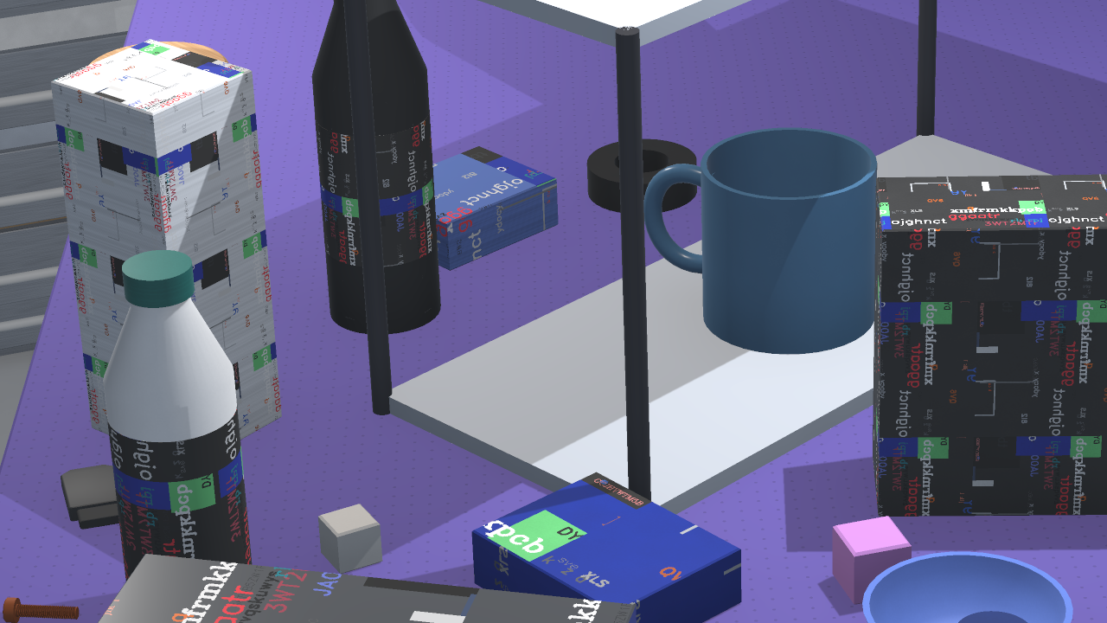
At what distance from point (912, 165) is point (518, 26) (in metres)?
0.350

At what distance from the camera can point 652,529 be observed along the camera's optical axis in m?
1.396

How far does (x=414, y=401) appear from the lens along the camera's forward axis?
1.554 meters

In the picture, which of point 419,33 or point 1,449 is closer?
point 419,33

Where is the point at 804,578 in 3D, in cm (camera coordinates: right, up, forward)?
(11.5, -12.2, 141.0)

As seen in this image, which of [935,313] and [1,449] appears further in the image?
[1,449]

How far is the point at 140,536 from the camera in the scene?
135.6 centimetres

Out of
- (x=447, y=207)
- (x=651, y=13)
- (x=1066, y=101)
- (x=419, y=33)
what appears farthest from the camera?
(x=419, y=33)

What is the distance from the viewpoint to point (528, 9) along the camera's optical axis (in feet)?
4.518

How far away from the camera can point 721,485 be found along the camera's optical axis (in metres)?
1.483

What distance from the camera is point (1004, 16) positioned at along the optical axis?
6.606ft

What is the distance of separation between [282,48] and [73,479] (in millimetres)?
572

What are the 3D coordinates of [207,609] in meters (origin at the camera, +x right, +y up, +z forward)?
(-0.144, -0.124, 1.282)

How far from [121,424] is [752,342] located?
386 mm

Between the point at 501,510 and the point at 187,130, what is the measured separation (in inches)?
9.20

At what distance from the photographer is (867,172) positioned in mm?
1597

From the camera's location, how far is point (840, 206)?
1553 mm

